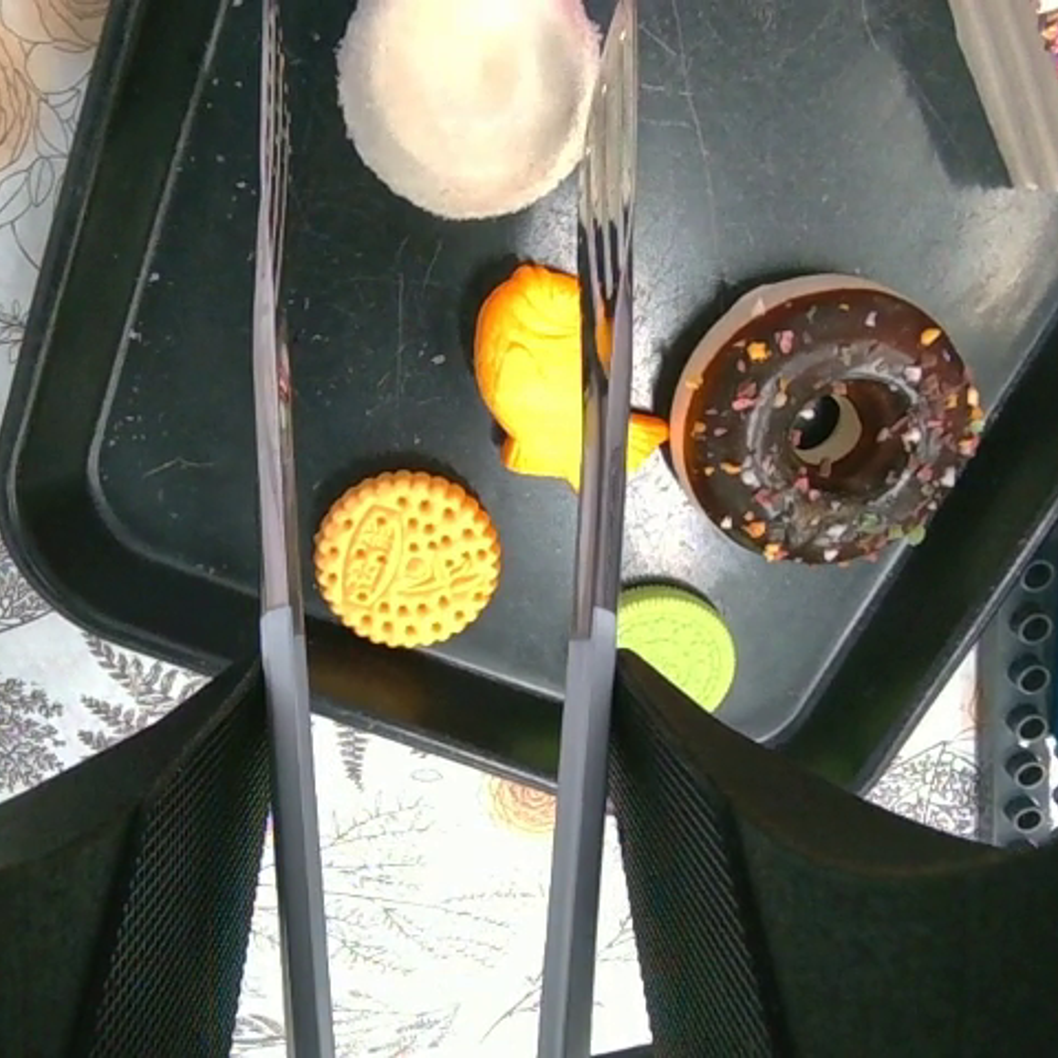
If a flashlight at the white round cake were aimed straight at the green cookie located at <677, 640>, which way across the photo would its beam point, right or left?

right

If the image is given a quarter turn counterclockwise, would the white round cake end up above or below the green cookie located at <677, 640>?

below

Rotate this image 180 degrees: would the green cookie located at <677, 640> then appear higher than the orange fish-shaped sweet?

yes

